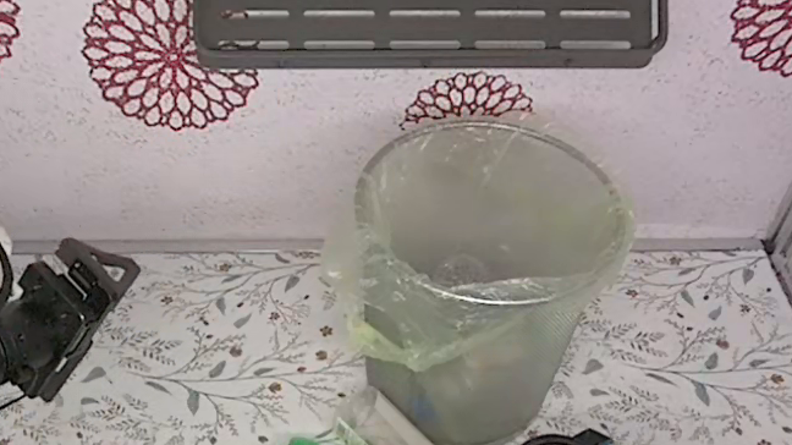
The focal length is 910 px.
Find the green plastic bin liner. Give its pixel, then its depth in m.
(455, 243), 0.991 m
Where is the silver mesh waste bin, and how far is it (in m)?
(483, 258), 1.014 m
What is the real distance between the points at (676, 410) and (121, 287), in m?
0.689
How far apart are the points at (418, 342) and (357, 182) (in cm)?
17.3
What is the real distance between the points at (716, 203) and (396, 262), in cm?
63.6
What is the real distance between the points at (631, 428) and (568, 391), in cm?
8.2
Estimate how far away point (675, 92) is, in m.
1.111
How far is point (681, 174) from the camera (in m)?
1.201
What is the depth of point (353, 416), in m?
1.038
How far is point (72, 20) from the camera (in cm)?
101.9
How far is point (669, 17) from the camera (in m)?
0.922
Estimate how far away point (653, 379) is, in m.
1.101
